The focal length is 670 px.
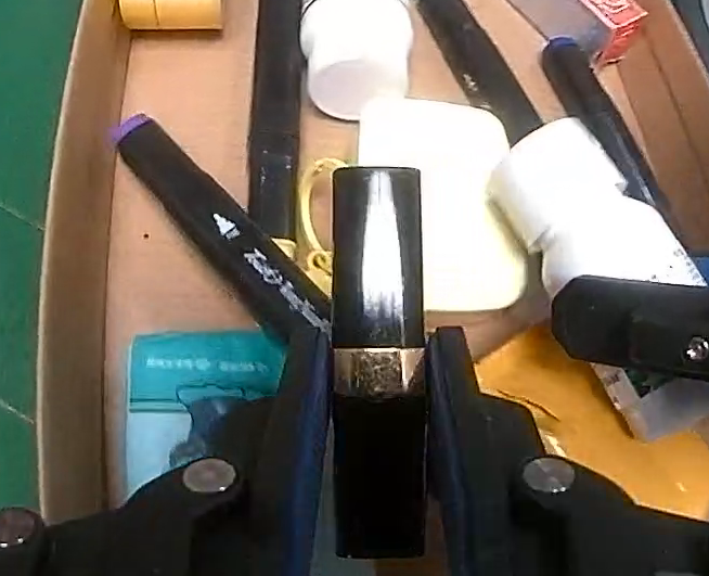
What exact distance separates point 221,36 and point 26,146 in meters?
0.075

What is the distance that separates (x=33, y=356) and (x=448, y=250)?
113mm

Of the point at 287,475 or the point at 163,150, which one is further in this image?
the point at 163,150

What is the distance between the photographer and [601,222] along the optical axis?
143 mm

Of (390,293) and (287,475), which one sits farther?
(390,293)

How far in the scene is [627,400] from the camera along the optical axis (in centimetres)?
14.3

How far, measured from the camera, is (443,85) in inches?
8.75

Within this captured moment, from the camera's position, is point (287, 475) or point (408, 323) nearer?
point (287, 475)

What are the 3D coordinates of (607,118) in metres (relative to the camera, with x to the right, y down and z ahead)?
(0.089, -0.057, 0.217)

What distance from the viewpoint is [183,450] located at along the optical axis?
0.454ft

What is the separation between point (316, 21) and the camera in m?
0.185

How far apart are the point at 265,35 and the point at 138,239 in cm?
7.4

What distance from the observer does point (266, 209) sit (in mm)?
172

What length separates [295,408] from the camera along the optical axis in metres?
0.098

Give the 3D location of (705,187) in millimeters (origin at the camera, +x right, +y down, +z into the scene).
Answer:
(125, -32, 213)

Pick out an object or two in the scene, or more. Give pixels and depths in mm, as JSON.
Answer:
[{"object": "glossy black rectangular tube", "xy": [376, 267], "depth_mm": 122}, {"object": "cardboard box", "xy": [78, 224], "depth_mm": 152}]

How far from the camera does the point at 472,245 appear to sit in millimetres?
173

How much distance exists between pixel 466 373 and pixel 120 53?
15.0cm
